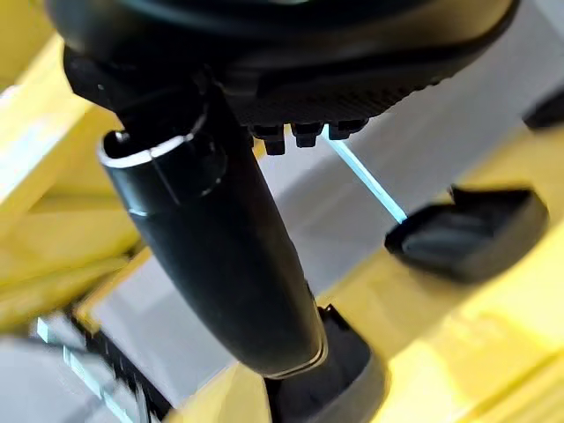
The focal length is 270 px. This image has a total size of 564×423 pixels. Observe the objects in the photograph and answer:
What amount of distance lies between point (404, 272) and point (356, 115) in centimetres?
43.5

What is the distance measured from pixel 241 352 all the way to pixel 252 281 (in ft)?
0.086

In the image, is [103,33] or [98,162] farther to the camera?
[98,162]

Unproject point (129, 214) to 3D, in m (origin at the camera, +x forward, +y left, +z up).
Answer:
(0.059, 0.034, 0.001)

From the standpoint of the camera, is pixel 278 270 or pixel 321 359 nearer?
pixel 278 270

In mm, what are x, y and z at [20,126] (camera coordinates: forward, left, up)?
(216, 215, 76)

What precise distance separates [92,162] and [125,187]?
0.240 metres

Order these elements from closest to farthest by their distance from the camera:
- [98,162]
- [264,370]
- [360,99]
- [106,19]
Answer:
[106,19], [360,99], [264,370], [98,162]

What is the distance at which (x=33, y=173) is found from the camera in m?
0.216

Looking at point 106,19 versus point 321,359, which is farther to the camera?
point 321,359

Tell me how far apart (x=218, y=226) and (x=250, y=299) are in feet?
0.075

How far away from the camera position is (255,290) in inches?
2.77

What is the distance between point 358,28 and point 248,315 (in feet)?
0.227

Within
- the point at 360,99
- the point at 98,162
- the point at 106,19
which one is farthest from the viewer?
the point at 98,162

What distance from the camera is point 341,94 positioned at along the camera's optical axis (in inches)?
2.44

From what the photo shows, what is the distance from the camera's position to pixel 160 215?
0.174ft

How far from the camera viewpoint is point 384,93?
2.46 inches

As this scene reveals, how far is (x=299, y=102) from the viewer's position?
0.062 metres

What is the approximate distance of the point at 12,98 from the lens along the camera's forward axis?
21.8cm

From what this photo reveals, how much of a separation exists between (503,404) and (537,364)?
4.0cm

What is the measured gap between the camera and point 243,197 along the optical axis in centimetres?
6.3

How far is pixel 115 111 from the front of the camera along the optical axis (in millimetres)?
54

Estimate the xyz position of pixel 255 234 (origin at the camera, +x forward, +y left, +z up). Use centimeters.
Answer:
(6.7, 0.7, -0.4)
